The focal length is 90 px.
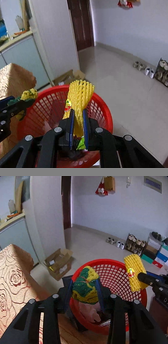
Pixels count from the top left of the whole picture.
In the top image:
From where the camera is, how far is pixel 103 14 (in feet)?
4.84

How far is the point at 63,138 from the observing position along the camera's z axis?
7.0cm

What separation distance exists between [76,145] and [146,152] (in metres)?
0.23

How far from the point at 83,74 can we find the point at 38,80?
599mm

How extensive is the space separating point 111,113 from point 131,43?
4.283 ft

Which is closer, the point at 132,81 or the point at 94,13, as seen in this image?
the point at 132,81

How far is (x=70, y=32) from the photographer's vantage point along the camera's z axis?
768 millimetres

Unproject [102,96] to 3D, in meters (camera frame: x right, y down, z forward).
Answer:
(0.208, 0.142, 1.040)

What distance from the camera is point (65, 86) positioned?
23.8 centimetres

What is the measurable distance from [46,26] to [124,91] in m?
1.05

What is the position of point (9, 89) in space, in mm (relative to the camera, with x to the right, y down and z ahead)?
(-269, 16, 263)

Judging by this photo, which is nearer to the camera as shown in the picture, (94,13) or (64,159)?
(64,159)

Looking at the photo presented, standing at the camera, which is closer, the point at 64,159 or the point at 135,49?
the point at 64,159

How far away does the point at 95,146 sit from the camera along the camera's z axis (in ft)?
0.21

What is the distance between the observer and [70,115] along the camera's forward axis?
104 millimetres

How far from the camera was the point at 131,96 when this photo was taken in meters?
1.00

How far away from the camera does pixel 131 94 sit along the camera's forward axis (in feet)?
3.32
